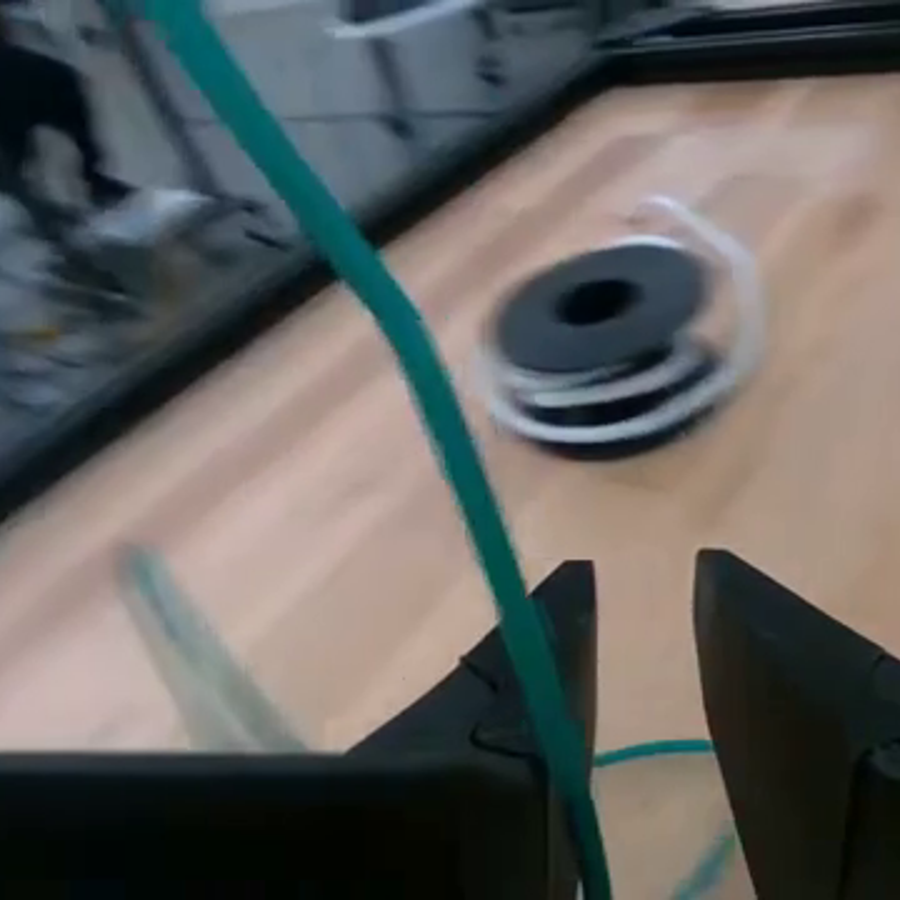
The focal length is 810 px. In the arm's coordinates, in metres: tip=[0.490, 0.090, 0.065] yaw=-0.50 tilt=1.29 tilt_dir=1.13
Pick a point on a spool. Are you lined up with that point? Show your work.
Spool: pixel (606, 378)
Going straight down, the gripper lands at: (698, 846)
Gap right in the image ≈ -0.008 m
Gap up in the image ≈ 0.120 m
Image right, in the arm's axes = (cos(yaw), sin(yaw)) = (cos(-0.50), sin(-0.50)) = (0.878, -0.479)
Image up, in the arm's axes = (-sin(yaw), cos(yaw)) = (0.479, 0.878)
Move = gap right × image right + gap up × image up = -0.008 × (0.878, -0.479) + 0.120 × (0.479, 0.878) = (0.050, 0.109) m
New position = tip + move = (0.490, 0.090) + (0.050, 0.109) = (0.540, 0.199) m
Length of the move = √(0.050² + 0.109²) = 0.120 m
Lined up (within 0.02 m)? 0.120 ≥ 0.02, so no
